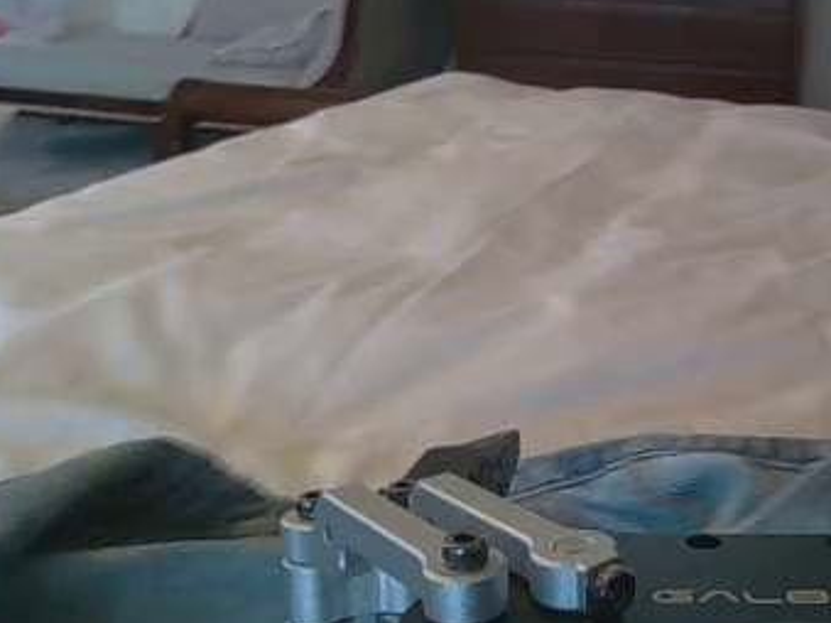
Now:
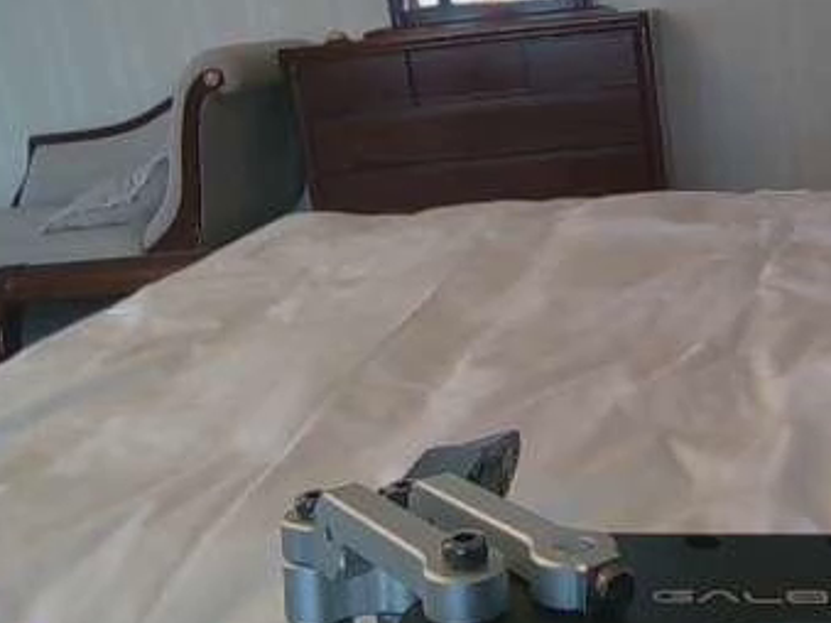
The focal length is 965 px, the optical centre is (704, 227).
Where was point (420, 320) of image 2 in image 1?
[578, 178]
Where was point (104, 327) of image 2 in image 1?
[284, 137]
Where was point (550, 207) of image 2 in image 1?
[700, 105]
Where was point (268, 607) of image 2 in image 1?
[442, 387]
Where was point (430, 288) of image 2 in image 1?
[586, 154]
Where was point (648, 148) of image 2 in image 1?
[787, 75]
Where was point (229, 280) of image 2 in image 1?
[396, 118]
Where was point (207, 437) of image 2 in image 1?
[383, 241]
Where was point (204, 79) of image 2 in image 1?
out of view
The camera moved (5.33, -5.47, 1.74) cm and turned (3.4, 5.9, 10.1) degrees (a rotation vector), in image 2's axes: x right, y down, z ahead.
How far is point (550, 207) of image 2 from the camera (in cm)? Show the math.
Same point in image 1: (700, 105)
Lens distortion: small
Without the rotation = (700, 105) rotated by (-3.4, -5.9, -10.1) degrees = (585, 173)
Parallax in x = 585 - 550 = 35 px
Pixels from centre = 585 - 704 = -119 px
Depth = (focal length × move right - pixels from centre × move ahead) / parallax = (965 × 5.33 - (-119) × 1.74) / 35 = (5143.45 - (-207.06)) / 35 = 5350.51 / 35 = 152.9 cm
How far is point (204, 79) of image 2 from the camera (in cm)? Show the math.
Same point in image 1: out of view, so can't triangulate
Depth by eye ≈ 274.7 cm
